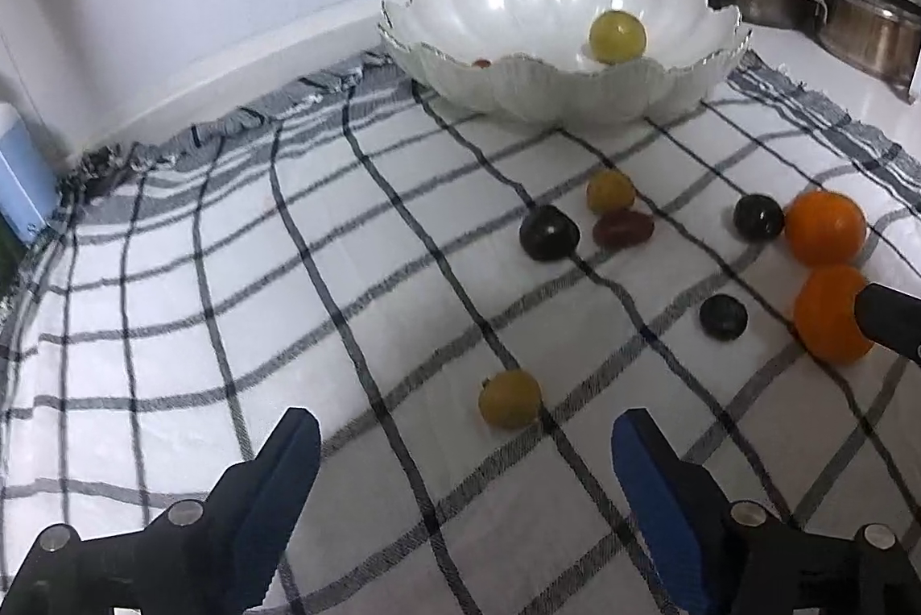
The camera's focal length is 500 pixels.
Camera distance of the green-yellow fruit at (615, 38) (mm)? Roughly 347 millimetres.
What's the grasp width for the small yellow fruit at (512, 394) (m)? 0.023 metres
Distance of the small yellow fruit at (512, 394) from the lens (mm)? Close to 175 millimetres.
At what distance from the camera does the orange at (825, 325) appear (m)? About 0.168 metres.
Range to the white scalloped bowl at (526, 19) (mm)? Its depth is about 422 millimetres.
